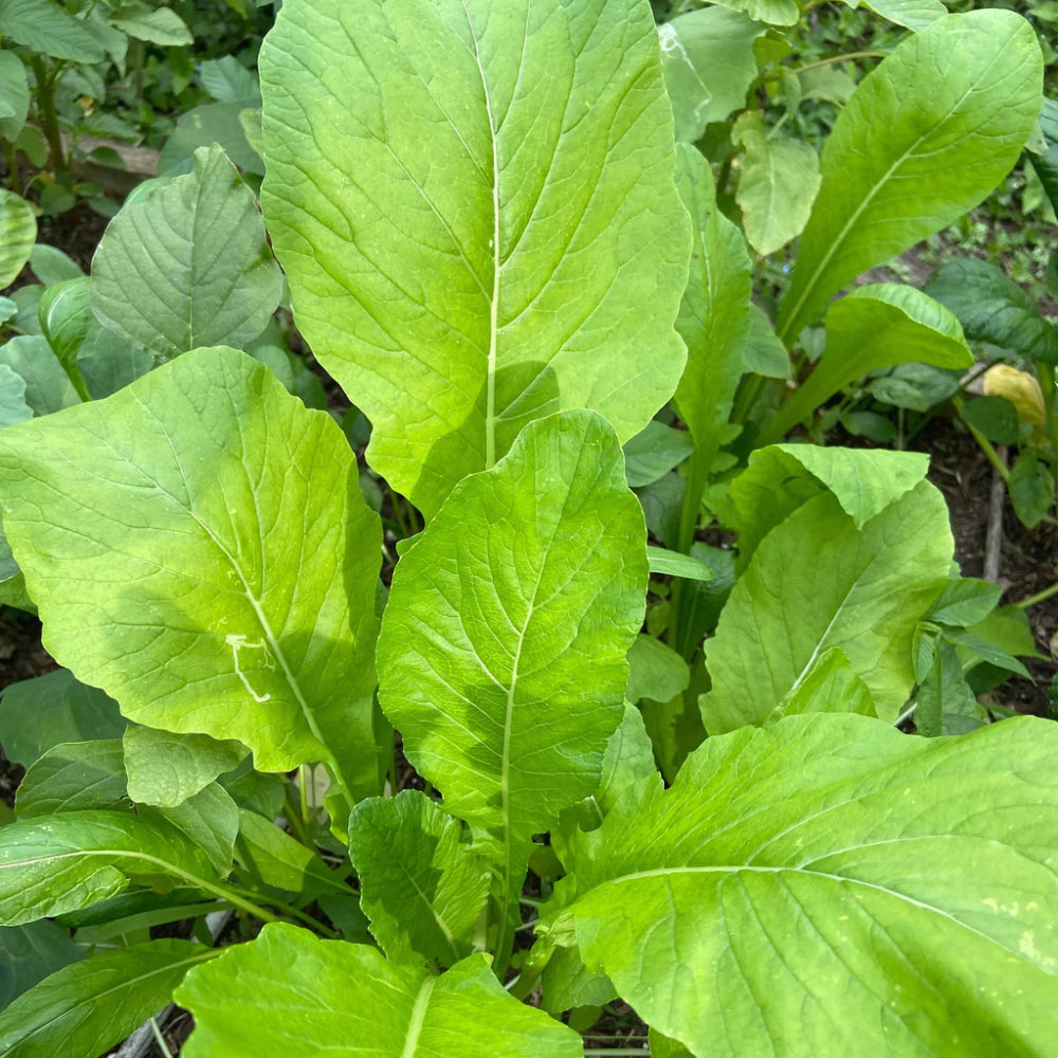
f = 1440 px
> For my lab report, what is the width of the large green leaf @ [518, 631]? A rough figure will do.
89mm
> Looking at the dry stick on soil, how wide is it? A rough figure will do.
9mm
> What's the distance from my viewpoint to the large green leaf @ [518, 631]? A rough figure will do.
527mm
